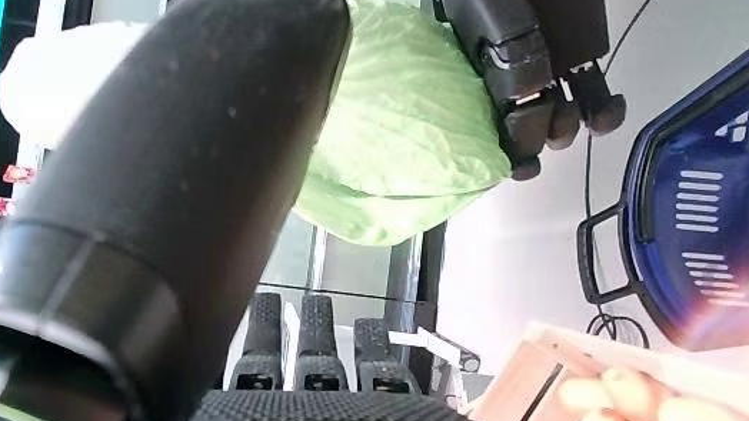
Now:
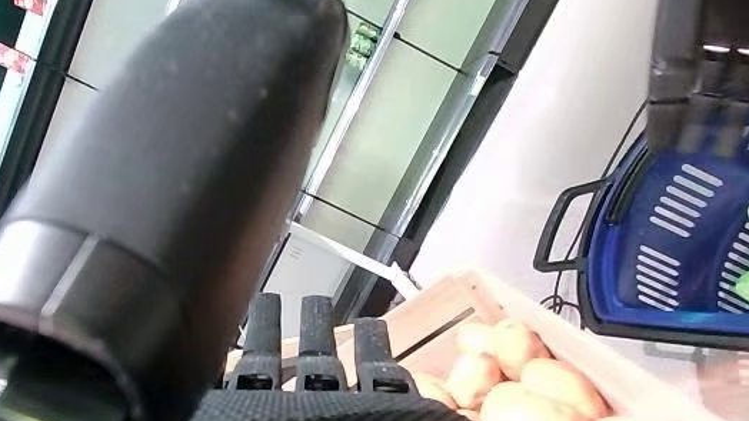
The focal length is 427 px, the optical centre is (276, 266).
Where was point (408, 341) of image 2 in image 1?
[515, 418]
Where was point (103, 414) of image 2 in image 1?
on the gripper
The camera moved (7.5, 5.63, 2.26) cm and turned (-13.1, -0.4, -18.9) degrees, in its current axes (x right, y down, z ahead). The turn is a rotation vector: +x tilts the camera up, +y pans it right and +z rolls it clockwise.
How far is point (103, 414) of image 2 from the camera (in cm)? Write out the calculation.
Match in image 1: it moves with the camera, so can't triangulate
Depth by eye ≈ 5.5 cm
